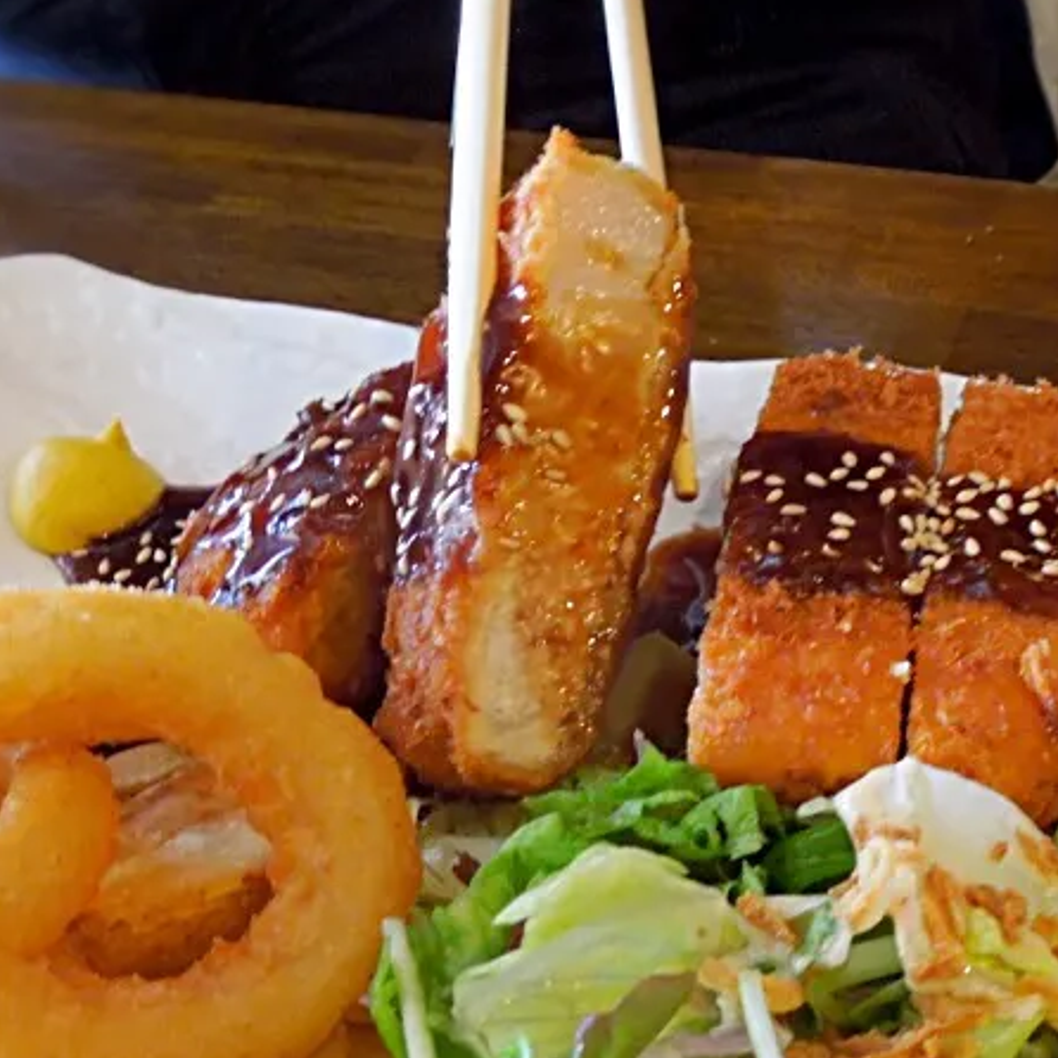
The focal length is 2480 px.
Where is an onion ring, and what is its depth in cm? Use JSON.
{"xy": [79, 705], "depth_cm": 31.7}
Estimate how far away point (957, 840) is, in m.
0.317
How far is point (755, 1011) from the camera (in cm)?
29.9
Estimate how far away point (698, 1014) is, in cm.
30.5
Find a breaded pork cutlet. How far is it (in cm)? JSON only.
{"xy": [542, 482], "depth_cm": 35.0}
